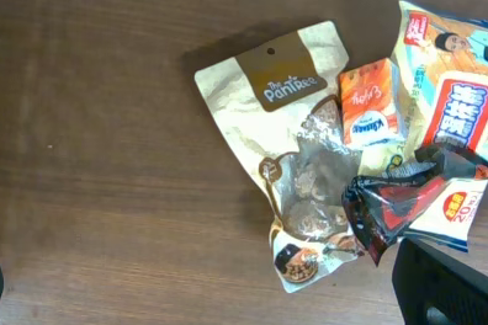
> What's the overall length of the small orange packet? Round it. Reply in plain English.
From one end to the other, the small orange packet is roughly 7 centimetres.
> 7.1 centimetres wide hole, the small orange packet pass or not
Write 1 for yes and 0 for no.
1
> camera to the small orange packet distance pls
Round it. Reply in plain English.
From the lens, the small orange packet is about 35 centimetres away.
